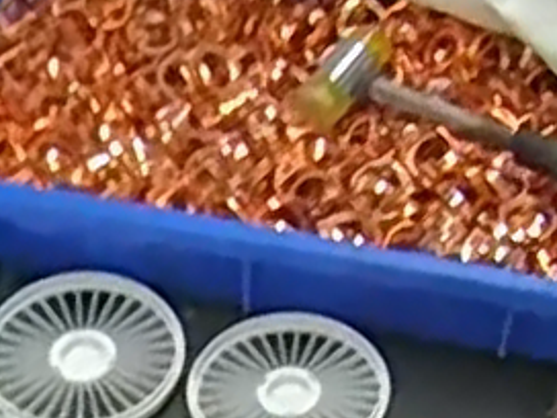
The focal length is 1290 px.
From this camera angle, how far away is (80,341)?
59.2 cm

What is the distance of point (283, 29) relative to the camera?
0.705 metres

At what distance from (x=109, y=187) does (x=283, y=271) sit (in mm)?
99

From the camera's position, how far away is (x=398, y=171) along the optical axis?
2.024ft

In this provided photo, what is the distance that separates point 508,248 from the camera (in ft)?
1.912

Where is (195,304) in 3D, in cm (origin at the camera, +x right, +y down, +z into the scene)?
(-3.9, 4.6, 61.9)

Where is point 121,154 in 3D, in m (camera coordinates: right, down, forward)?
(-0.075, -0.026, 0.636)

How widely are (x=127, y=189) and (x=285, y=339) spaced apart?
102 millimetres

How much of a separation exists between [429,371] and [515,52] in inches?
7.10

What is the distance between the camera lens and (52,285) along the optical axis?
61.4cm

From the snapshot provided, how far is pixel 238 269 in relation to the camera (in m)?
0.588

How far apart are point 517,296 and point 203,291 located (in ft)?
0.482

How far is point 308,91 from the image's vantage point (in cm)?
63.8

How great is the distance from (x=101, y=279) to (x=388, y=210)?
138 mm

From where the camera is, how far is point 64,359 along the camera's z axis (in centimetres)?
58.7

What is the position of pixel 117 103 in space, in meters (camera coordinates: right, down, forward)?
(-0.080, -0.053, 0.664)

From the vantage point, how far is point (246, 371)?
0.583 metres
